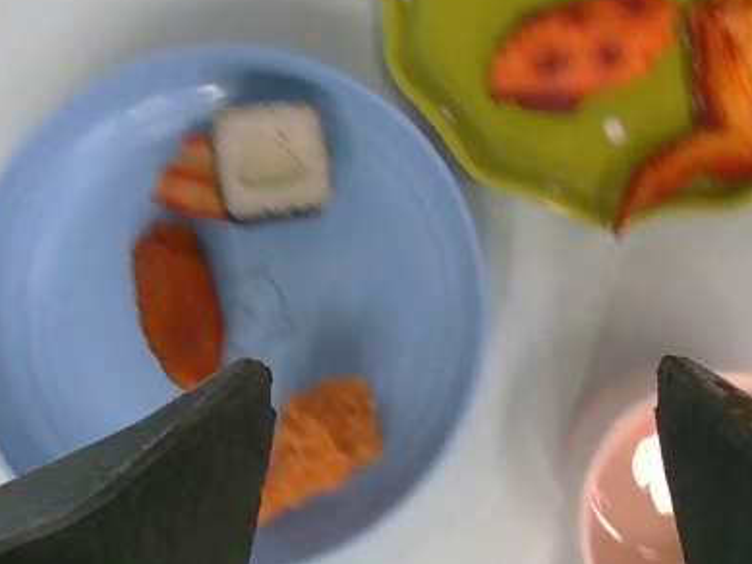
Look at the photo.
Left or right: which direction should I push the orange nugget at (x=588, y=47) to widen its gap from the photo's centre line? Right
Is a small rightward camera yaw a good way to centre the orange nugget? Yes
